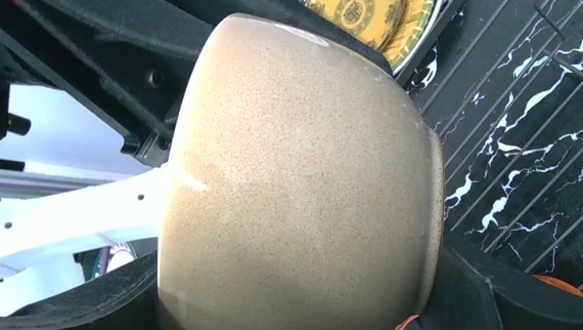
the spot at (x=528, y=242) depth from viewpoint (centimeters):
32.3
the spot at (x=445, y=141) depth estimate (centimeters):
38.8
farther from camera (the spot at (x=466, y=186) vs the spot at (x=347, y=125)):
spot at (x=466, y=186)
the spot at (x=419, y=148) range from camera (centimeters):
10.9
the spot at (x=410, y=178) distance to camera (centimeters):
10.4
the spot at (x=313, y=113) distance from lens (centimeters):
10.0
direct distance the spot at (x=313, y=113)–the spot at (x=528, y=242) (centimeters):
29.2
